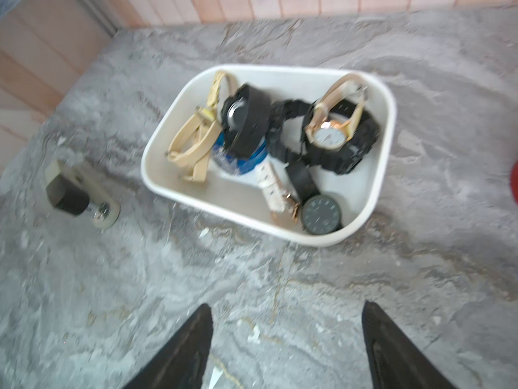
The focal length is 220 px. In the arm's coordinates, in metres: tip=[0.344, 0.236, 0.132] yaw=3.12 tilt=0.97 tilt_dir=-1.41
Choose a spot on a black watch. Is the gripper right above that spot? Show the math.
Black watch: pixel (251, 101)
Going straight down, the gripper lands at: (324, 315)
Error right in the picture ≈ -0.047 m
Error up in the picture ≈ 0.168 m
Picture right, in the arm's axes = (cos(yaw), sin(yaw)) = (cos(3.12), sin(3.12)) = (-1.000, 0.022)
Picture up, in the arm's axes = (-sin(yaw), cos(yaw)) = (-0.022, -1.000)
Move = error right × picture right + error up × picture up = -0.047 × (-1.000, 0.022) + 0.168 × (-0.022, -1.000) = (0.043, -0.169) m
Target = tip + move = (0.344, 0.236) + (0.043, -0.169) = (0.387, 0.067) m
Length of the move = √(0.043² + (-0.169)²) = 0.174 m
Lined up (within 0.02 m)? 0.174 ≥ 0.02, so no
